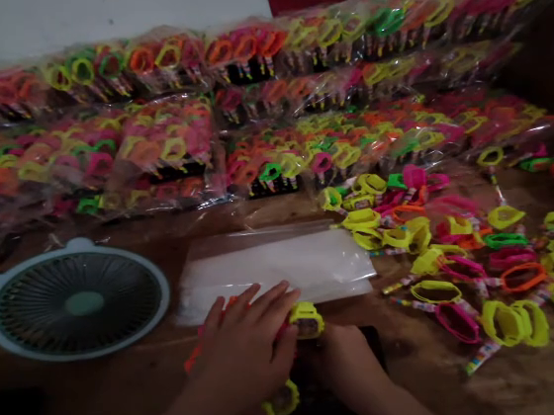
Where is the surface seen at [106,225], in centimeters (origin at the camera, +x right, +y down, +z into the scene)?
(-32.7, 4.7, 62.8)

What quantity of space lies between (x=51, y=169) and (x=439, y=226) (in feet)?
1.938

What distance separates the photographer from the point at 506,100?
56.2cm

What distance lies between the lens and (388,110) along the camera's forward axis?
634mm

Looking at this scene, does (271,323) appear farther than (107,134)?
No

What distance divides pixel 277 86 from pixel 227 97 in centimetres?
11.3

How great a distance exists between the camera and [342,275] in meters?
0.441

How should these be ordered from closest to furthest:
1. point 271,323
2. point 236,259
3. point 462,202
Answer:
1. point 271,323
2. point 462,202
3. point 236,259

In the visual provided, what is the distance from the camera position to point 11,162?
53.3 cm

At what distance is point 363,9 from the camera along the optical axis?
524 millimetres

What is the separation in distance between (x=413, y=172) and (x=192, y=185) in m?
0.398

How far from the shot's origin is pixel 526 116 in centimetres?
52.3

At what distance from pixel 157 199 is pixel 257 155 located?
0.713 ft

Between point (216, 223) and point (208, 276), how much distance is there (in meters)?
0.127

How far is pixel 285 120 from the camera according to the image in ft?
2.215

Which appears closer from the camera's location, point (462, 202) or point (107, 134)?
point (462, 202)

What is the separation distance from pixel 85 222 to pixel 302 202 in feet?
1.394

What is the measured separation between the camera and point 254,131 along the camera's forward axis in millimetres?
693

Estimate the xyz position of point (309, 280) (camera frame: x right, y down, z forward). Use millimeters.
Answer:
(48, 142, 448)

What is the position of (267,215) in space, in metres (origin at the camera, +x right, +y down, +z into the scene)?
(-0.016, 0.021, 0.589)

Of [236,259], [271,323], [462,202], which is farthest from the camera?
[236,259]

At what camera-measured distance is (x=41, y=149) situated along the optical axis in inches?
21.10
